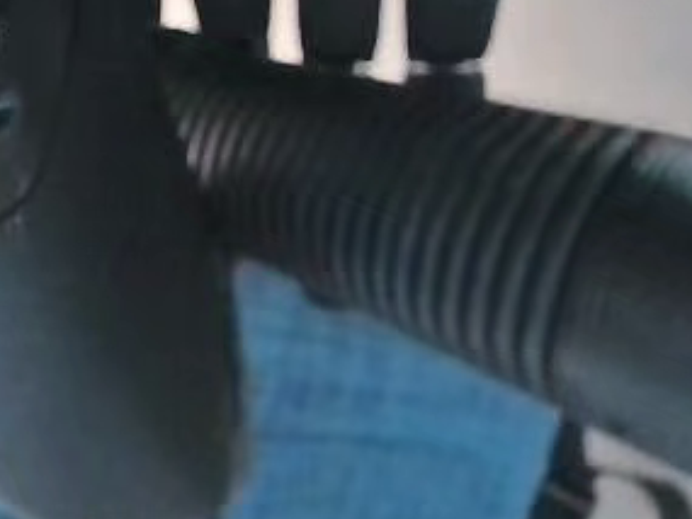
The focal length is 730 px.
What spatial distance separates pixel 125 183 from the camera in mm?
74

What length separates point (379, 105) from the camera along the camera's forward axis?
0.092 metres

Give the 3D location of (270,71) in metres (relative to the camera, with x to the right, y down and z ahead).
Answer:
(-0.011, -0.028, 0.107)

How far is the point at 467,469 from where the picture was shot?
0.211 m

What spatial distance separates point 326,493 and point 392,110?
0.392 ft

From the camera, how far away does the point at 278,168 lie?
96mm

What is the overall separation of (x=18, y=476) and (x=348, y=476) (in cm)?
11.0

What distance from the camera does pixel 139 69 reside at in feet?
0.248

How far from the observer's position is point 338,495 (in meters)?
0.185

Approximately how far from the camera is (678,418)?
0.071m

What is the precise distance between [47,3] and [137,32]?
0.014 m

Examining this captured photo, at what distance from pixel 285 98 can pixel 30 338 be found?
0.158ft

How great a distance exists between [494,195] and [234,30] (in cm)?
5.8

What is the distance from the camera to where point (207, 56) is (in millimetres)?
112

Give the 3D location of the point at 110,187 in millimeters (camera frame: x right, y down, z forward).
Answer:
(-24, -7, 73)

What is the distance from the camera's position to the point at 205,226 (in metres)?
0.095

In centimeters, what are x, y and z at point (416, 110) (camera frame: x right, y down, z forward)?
(0.8, -1.8, 8.9)

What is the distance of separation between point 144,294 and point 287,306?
9.6cm
